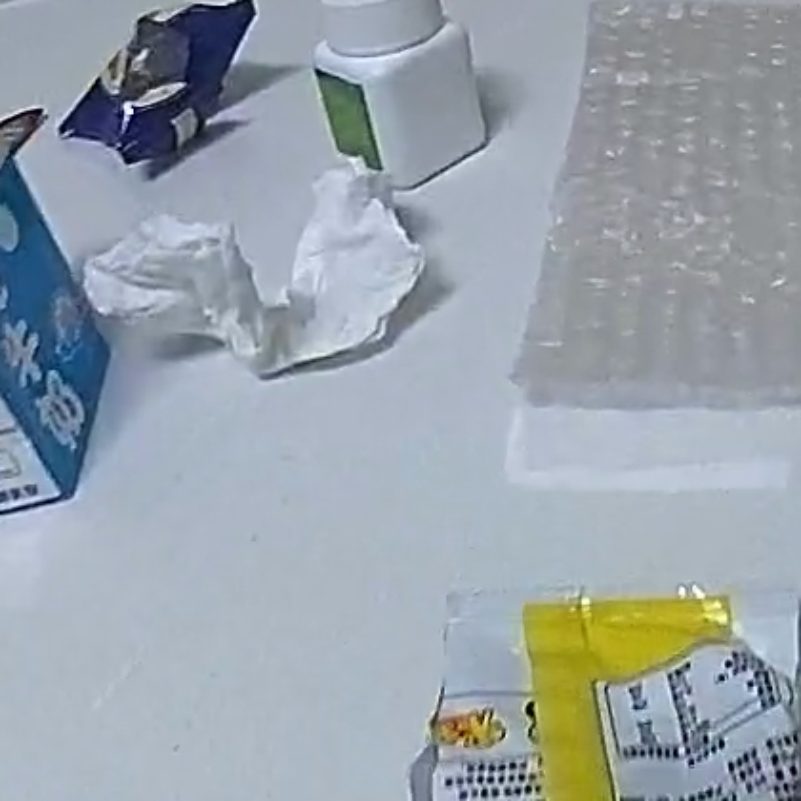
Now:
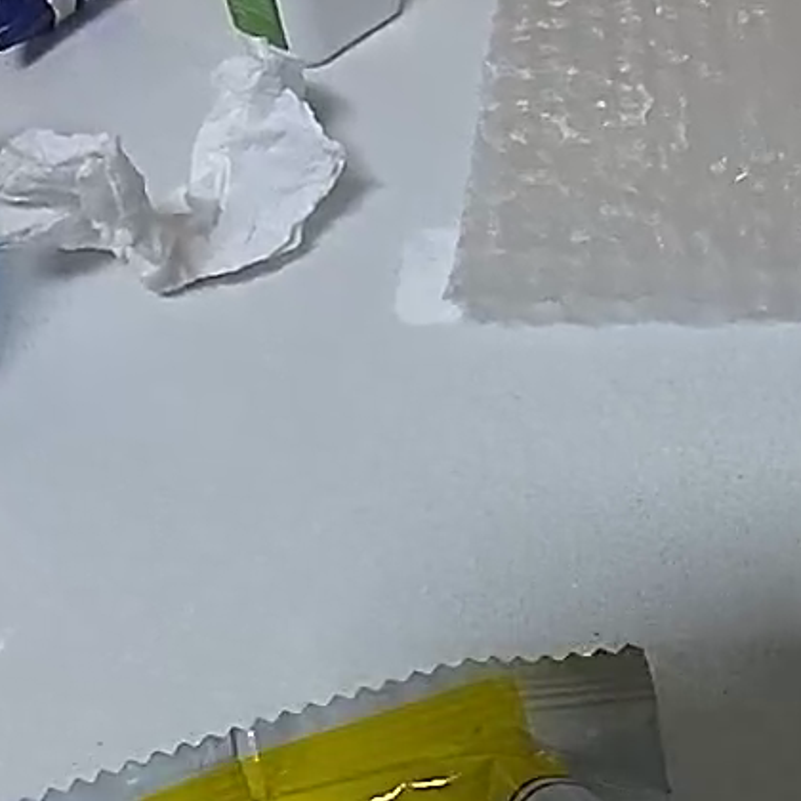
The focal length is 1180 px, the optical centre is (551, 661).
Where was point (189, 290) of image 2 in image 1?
[285, 374]
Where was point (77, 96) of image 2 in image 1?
[196, 206]
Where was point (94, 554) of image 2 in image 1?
[187, 590]
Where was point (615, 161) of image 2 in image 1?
[666, 270]
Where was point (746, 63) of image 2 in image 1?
[789, 186]
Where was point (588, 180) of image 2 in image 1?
[642, 286]
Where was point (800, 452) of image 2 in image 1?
out of view
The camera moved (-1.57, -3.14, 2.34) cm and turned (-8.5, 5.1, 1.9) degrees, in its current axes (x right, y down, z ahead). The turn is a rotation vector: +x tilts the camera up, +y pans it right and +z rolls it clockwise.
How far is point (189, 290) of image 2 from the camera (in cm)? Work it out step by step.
Same point in image 1: (285, 374)
Lens distortion: too large to triangulate
Depth by eye ≈ 27.2 cm
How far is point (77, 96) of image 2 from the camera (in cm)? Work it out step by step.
Same point in image 1: (196, 206)
Lens distortion: too large to triangulate
Depth by eye ≈ 31.1 cm
